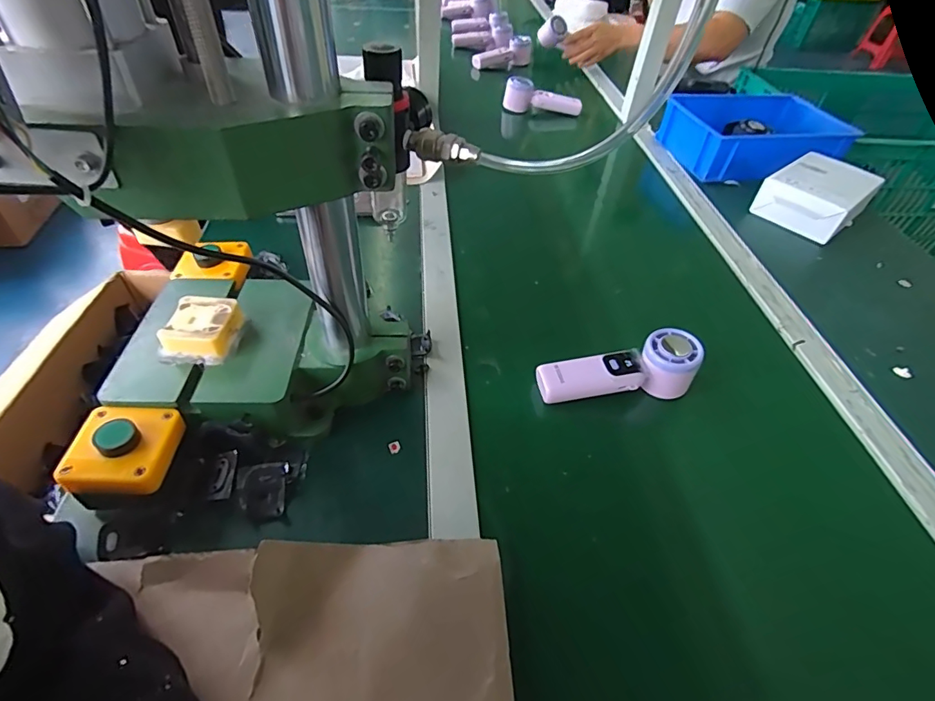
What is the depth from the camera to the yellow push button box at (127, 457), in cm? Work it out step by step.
Opposite edges: (55, 482), (181, 414)
Actual size parallel to the image plane: about 11.5 cm
Size in pixels = sqrt((181 - 55)^2 + (482 - 414)^2) = 143 px
Focal length: about 480 px
Depth = focal length * actual size / size in pixels = 480 * 11.5 / 143 = 38.6 cm
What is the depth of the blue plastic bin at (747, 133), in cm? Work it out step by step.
Opposite edges: (656, 135), (861, 135)
Actual size parallel to the image plane: about 38.9 cm
Size in pixels = 861 - 656 = 205 px
Depth = focal length * actual size / size in pixels = 480 * 38.9 / 205 = 91.1 cm
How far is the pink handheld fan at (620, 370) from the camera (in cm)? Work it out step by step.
Opposite edges: (536, 367), (703, 362)
Actual size parallel to the image plane: about 17.3 cm
Size in pixels = sqrt((703 - 536)^2 + (367 - 362)^2) = 167 px
Depth = focal length * actual size / size in pixels = 480 * 17.3 / 167 = 49.7 cm
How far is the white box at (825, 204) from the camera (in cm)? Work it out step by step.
Opposite edges: (771, 174), (859, 215)
Actual size parallel to the image plane: about 16.0 cm
Size in pixels = sqrt((859 - 771)^2 + (215 - 174)^2) = 97 px
Depth = focal length * actual size / size in pixels = 480 * 16.0 / 97 = 79.2 cm
